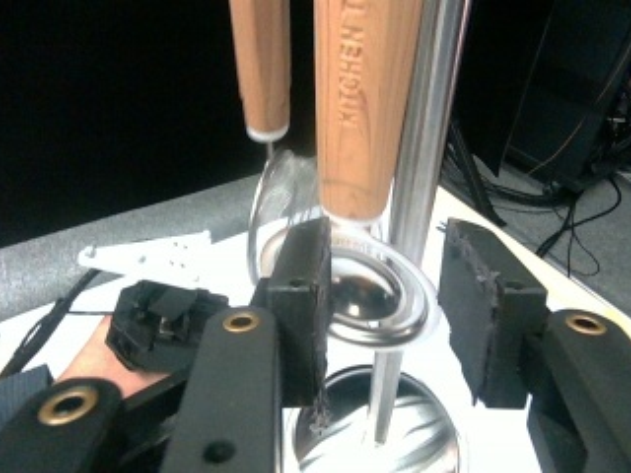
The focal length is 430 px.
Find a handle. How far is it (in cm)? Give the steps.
Position in the image: (271, 113)
Edge pixels: (237, 70), (288, 70)
Apparent span = 288 - 237 = 51 px
Physical span: about 1.6 cm
Distance = focal length * physical span / apparent span = 430 * 1.6 / 51 = 13.5 cm
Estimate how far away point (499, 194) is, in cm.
164.3
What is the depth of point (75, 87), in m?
1.125
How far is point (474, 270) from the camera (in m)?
0.085
